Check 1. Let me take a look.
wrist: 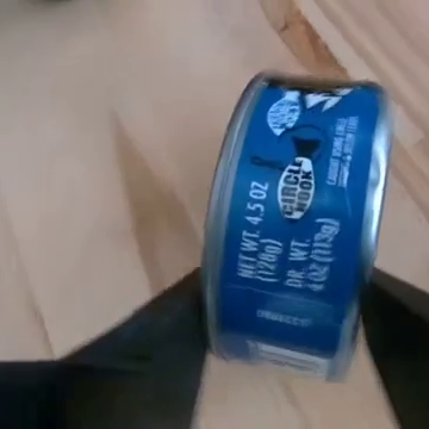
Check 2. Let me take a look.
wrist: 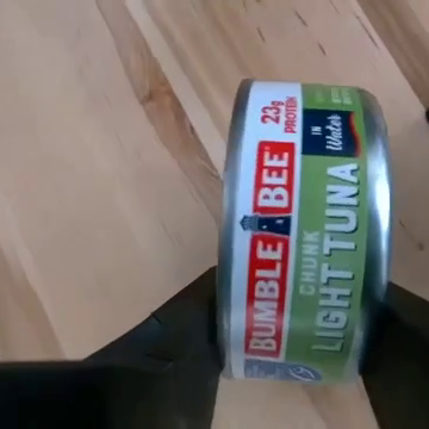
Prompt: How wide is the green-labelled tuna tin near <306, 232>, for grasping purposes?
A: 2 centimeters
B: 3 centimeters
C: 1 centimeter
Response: B

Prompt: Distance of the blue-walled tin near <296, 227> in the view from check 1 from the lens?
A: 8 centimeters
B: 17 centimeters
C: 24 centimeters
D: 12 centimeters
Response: A

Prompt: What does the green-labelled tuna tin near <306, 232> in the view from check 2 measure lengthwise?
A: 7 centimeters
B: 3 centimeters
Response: A

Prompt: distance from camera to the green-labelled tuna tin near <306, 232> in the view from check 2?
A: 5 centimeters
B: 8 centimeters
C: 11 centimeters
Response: B

